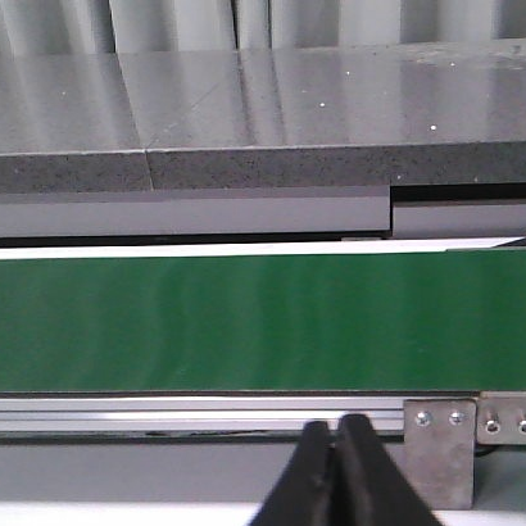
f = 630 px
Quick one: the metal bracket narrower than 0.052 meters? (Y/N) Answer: Y
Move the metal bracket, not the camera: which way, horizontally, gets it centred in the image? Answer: left
